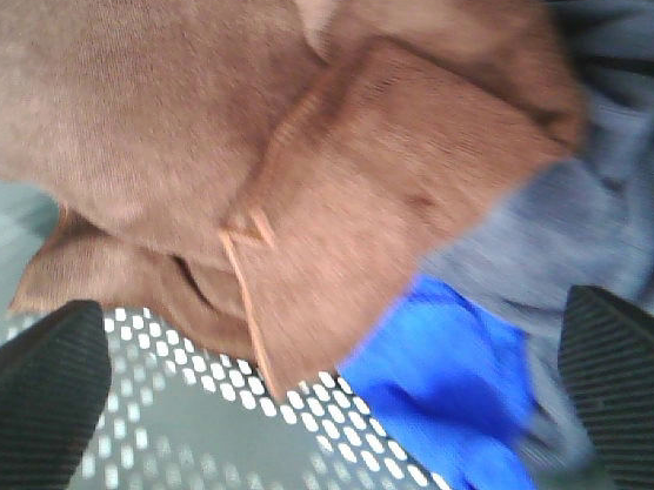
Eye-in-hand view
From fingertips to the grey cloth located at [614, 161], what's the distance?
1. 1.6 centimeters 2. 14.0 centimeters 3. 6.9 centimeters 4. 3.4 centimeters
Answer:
2. 14.0 centimeters
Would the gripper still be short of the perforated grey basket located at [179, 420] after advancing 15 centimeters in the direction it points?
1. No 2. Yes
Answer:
1. No
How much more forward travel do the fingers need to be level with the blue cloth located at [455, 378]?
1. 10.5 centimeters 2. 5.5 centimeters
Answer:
1. 10.5 centimeters
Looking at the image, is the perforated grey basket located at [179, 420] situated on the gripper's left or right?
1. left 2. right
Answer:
1. left
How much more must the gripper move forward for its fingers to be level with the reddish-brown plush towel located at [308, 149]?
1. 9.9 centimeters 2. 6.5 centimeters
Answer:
1. 9.9 centimeters
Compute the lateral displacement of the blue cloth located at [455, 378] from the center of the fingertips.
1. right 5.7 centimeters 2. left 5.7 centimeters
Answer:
1. right 5.7 centimeters
